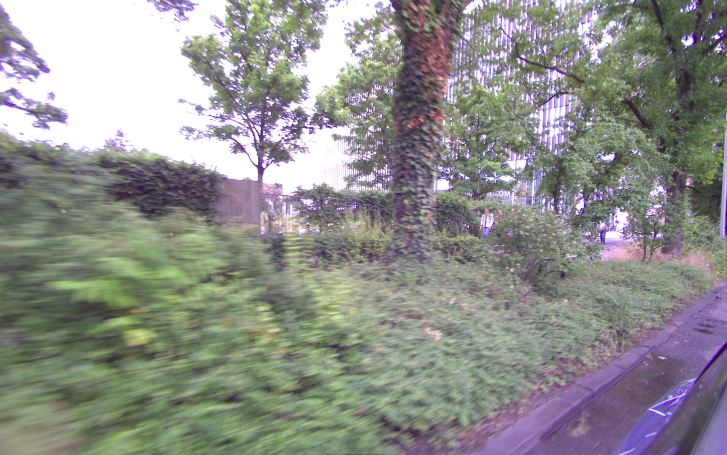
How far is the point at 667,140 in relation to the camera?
1070 centimetres

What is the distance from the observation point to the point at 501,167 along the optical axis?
21595mm

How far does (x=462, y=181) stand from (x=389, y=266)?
1714 centimetres

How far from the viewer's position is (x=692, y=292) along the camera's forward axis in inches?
302

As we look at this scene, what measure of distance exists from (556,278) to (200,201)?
8.35 metres

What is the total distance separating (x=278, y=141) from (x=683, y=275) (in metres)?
13.1

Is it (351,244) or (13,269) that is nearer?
(13,269)

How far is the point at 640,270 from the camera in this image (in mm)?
7904

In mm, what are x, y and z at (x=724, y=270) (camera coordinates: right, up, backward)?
(10306, -1296, -10590)

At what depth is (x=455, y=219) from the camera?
17527 mm

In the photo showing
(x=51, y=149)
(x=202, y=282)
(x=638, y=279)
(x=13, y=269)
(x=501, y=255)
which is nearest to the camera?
(x=13, y=269)

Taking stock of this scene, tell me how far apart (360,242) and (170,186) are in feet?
16.4

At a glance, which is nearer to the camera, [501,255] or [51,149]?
[501,255]

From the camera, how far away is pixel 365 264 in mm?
4838

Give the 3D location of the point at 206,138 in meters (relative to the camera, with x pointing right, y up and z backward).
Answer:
(-5.45, 2.90, -13.47)

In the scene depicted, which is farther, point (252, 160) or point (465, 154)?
point (465, 154)

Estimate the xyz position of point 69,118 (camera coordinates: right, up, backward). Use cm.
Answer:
(-941, 326, -1223)

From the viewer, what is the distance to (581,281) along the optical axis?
6612 millimetres

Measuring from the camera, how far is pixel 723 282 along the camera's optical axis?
9.58 m

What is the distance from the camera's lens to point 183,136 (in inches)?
549

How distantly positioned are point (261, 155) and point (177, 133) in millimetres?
3439

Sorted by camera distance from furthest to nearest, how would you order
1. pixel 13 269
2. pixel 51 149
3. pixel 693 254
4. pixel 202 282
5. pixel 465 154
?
pixel 465 154 → pixel 693 254 → pixel 51 149 → pixel 202 282 → pixel 13 269

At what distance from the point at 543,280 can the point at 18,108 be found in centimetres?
1385
